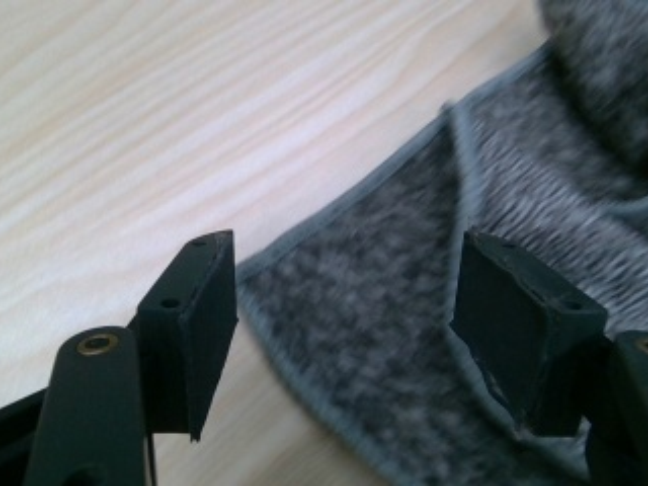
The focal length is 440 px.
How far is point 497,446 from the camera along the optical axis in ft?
0.328

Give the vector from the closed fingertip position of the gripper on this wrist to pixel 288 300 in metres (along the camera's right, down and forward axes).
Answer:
(-0.017, 0.010, 0.018)

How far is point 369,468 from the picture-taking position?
4.49 inches

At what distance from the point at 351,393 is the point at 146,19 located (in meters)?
0.168

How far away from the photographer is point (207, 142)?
0.155 metres

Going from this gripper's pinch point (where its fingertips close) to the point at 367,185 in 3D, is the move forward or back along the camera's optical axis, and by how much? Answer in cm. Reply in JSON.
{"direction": "forward", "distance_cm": 3.5}

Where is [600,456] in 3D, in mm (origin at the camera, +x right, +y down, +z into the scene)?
(42, 32, 67)

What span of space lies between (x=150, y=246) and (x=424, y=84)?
0.384 feet

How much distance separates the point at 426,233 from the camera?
137 mm

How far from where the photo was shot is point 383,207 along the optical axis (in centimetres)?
14.5

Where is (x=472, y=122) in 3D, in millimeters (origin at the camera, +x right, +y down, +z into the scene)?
(53, -43, 158)

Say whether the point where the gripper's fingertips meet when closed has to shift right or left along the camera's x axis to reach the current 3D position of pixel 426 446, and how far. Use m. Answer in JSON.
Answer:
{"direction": "right", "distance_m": 0.020}

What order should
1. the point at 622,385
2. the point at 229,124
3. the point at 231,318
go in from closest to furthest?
the point at 622,385, the point at 231,318, the point at 229,124

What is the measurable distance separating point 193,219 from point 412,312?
75 millimetres

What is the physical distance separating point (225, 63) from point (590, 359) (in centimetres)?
15.6

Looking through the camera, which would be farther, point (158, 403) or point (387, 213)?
point (387, 213)

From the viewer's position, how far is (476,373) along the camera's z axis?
0.344ft

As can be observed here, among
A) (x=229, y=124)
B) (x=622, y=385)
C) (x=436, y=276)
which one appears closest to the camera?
(x=622, y=385)

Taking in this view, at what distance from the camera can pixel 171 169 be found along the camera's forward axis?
15.0cm

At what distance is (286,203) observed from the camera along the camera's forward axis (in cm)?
14.6

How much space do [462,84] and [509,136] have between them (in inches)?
1.15

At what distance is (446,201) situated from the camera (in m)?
0.146

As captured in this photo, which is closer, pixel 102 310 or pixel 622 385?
pixel 622 385

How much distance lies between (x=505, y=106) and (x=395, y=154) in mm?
48

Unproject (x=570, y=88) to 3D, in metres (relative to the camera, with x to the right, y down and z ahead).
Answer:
(0.092, -0.058, 0.166)

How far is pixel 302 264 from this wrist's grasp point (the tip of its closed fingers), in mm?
26
